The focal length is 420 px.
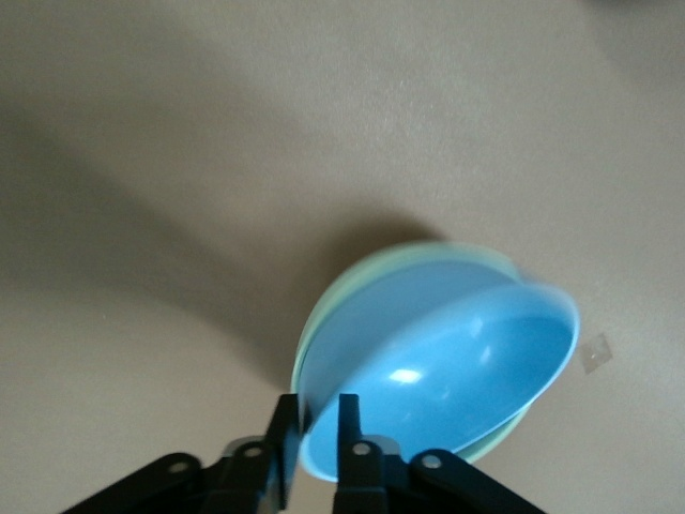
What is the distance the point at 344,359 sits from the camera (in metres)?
0.163

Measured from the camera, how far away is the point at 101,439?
24.8 centimetres

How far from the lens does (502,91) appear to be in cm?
21.0

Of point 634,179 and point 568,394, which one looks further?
point 568,394

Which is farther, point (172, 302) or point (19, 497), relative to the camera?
point (19, 497)

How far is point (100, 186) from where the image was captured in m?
0.193

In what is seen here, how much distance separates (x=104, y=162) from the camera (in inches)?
7.46

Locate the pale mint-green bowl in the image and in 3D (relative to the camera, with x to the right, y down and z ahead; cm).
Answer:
(428, 254), at (4.4, -0.4, 21.9)

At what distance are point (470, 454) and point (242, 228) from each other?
194 millimetres

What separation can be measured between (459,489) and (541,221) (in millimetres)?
189

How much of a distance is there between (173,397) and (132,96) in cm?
16.7

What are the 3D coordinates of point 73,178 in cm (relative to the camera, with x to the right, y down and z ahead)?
(-12.6, -3.8, 18.9)

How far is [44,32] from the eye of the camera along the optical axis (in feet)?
0.547

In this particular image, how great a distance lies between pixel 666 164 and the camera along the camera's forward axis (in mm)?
245

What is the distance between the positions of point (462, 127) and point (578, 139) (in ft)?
0.230

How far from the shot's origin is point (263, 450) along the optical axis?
0.118 m

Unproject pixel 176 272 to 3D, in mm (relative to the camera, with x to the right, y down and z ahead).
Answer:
(-89, 6, 216)

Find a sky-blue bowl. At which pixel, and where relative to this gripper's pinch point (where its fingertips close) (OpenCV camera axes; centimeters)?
(450, 364), offset (6.9, -0.4, 7.0)

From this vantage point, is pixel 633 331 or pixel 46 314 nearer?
pixel 46 314
